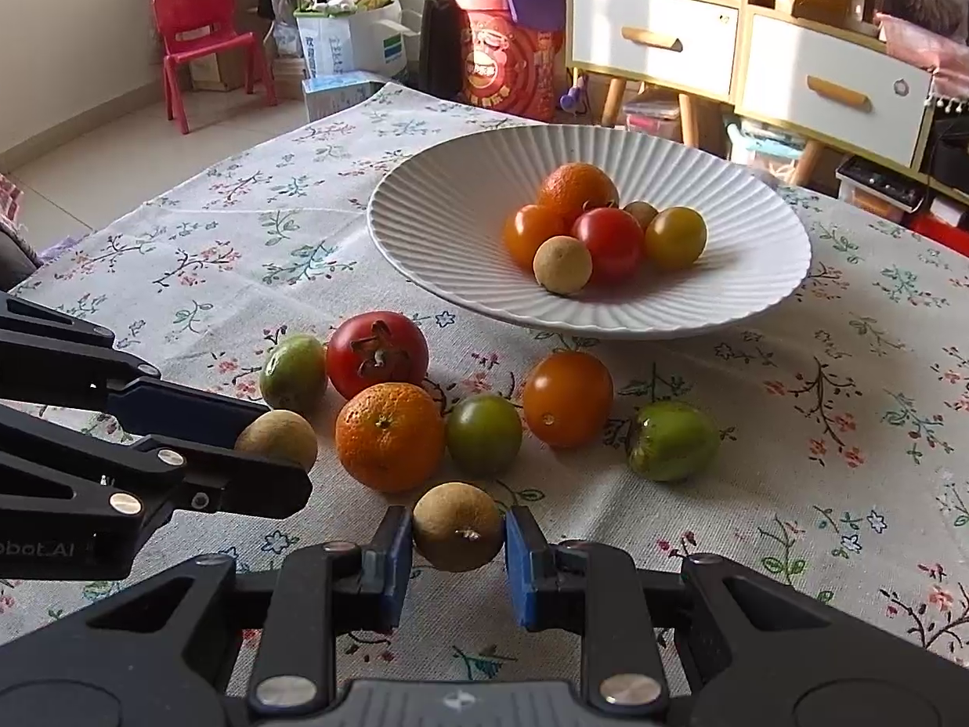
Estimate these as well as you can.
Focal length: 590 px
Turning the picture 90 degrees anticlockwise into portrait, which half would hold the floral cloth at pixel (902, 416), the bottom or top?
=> top
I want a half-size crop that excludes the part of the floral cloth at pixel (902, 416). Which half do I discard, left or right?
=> right
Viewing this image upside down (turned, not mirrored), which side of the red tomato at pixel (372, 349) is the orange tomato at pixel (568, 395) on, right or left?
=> left
